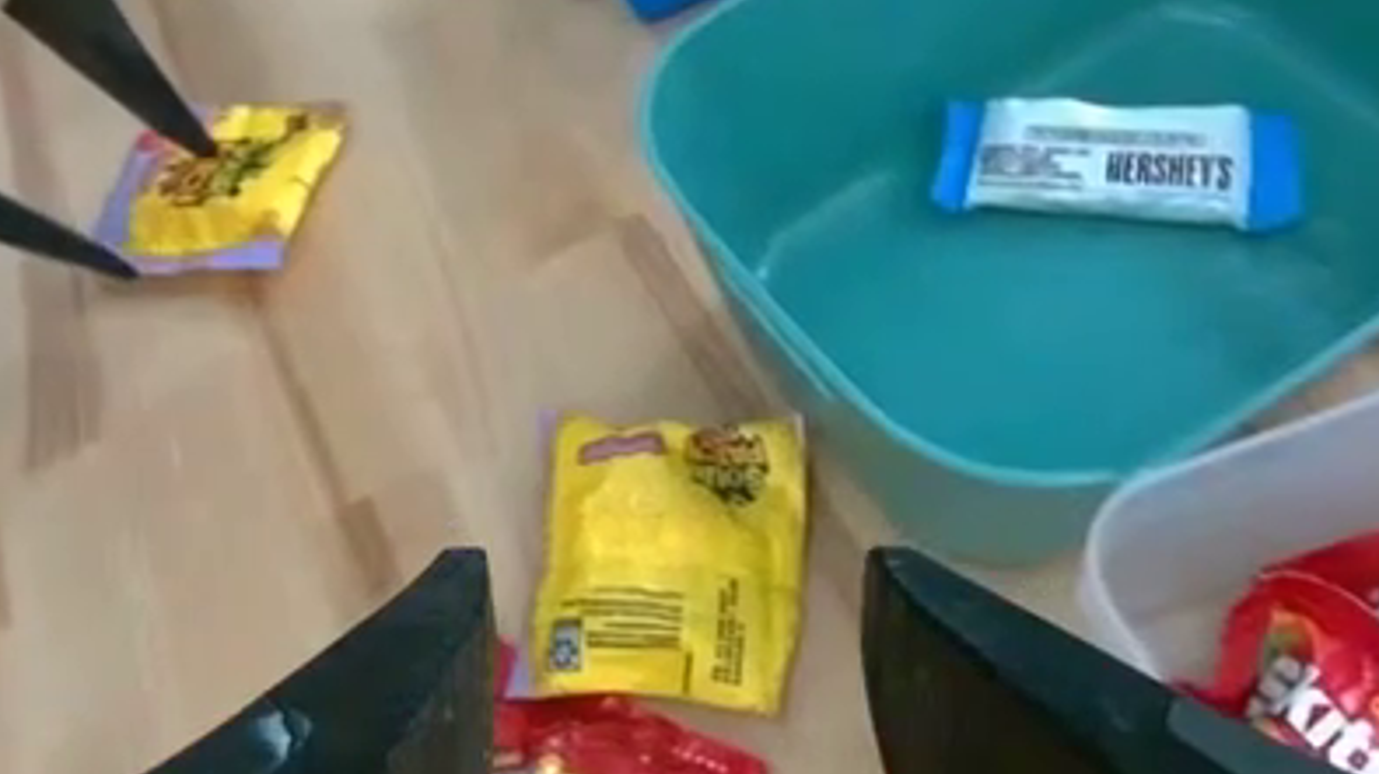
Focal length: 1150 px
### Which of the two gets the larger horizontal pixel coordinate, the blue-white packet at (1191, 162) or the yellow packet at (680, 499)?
the blue-white packet

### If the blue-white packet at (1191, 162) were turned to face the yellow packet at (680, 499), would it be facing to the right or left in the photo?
left

